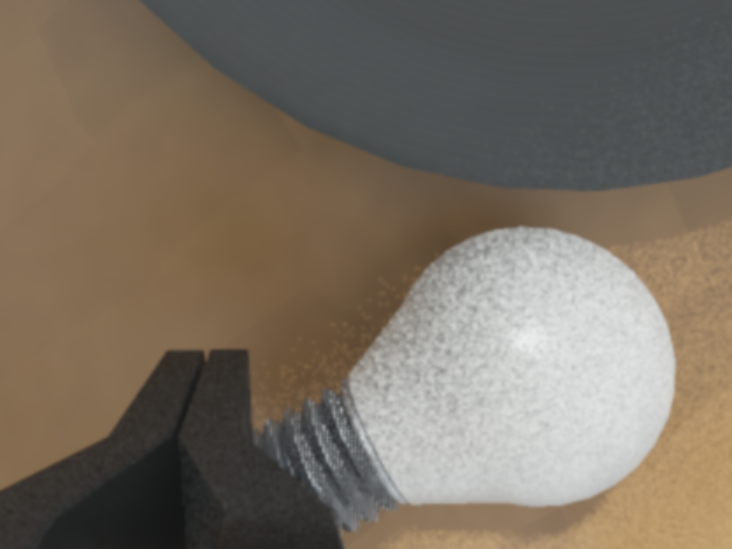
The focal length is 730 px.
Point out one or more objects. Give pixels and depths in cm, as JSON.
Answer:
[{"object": "bulb", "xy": [492, 385], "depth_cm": 11.4}]

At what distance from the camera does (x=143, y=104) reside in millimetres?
139

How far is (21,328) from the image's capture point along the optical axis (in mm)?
151

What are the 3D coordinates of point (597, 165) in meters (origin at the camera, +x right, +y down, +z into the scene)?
(0.042, -0.020, 0.133)

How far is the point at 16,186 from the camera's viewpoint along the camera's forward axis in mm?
141

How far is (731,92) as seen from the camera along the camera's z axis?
0.442 ft

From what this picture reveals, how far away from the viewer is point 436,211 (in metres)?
0.152

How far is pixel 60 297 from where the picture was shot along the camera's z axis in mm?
149

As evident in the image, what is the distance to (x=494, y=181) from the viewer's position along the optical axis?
0.430 ft

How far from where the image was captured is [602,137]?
0.133 meters
